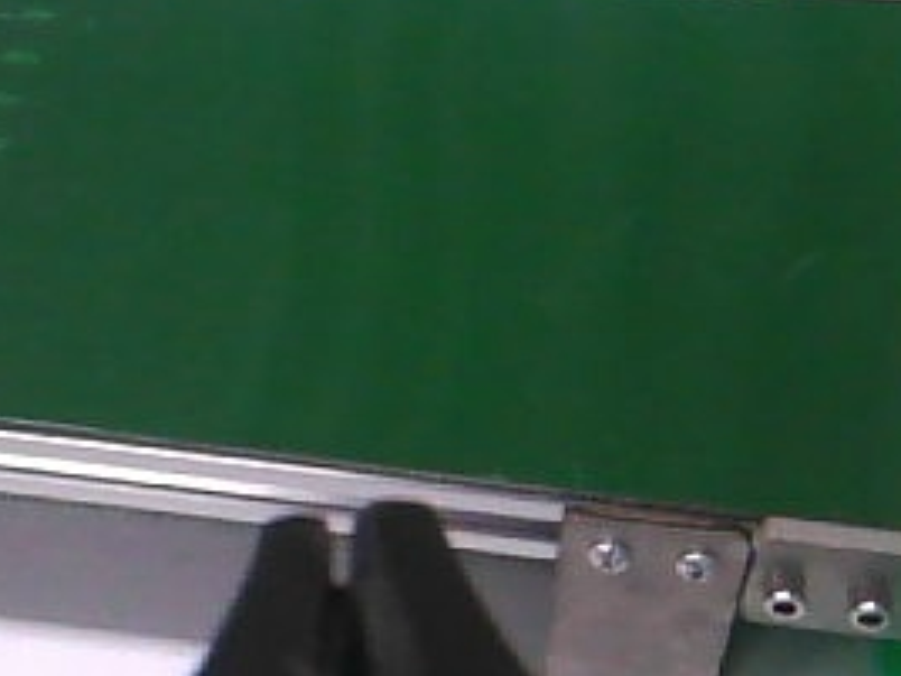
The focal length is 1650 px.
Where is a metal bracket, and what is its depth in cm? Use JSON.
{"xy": [643, 603], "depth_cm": 30.6}
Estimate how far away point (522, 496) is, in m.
0.295
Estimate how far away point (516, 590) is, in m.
0.346
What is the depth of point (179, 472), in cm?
30.3
